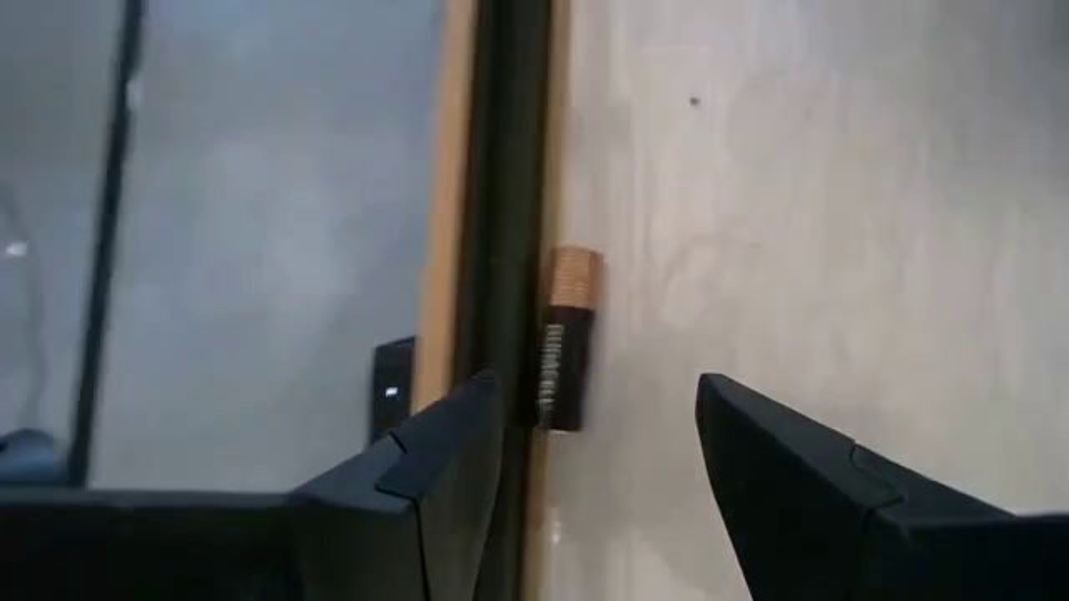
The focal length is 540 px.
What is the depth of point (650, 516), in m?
0.142
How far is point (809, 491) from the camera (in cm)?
6.7
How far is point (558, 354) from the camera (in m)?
0.141
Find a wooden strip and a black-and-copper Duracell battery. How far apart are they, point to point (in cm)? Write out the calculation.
Wooden strip: at (458, 42), depth ≈ 15.3 cm
Black-and-copper Duracell battery: at (577, 261), depth ≈ 14.3 cm
Gap across the image ≈ 7.1 cm
Depth gap = 15.3 - 14.3 = 1.0 cm
Straight-line distance = √(gap across the image² + depth gap²) = √(7.1² + 1.0²) = 7.2 cm
